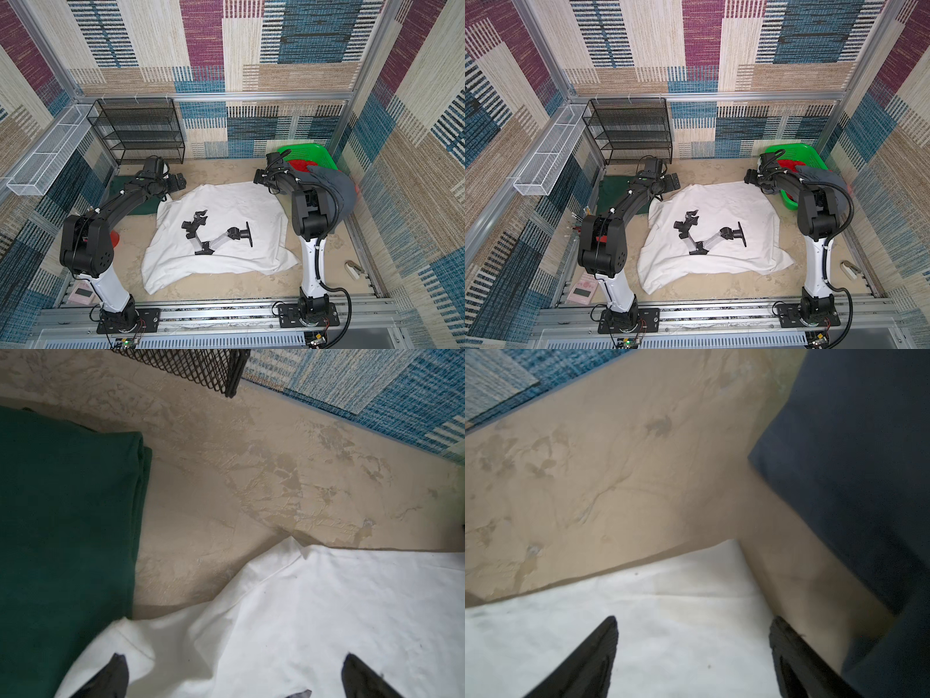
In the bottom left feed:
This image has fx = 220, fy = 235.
side-to-side offset of the folded dark green t-shirt near [29, 552] from fingertips
Reply in plain English. Answer: Laterally, the folded dark green t-shirt near [29, 552] lies away from the gripper tips by 153 mm to the left.
What advance is still needed to bring the fingertips level with the folded dark green t-shirt near [29, 552]? Reply in plain English. Answer: Along the gripper's pointing direction, the folded dark green t-shirt near [29, 552] lies ahead of the fingertips by 82 mm.
